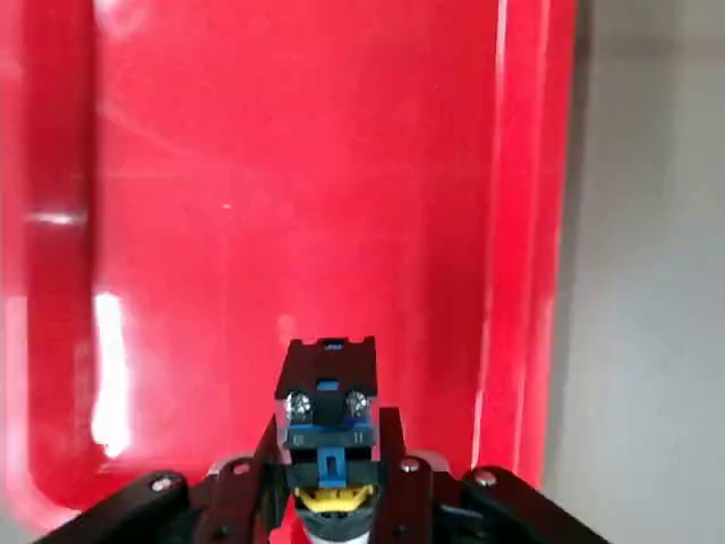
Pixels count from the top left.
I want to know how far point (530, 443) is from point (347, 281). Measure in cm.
12.2 cm
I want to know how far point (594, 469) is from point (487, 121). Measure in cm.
20.2 cm
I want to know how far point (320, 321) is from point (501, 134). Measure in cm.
13.7 cm
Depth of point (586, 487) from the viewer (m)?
0.246 m
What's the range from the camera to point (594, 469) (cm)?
24.5 cm
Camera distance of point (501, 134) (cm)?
22.7 cm
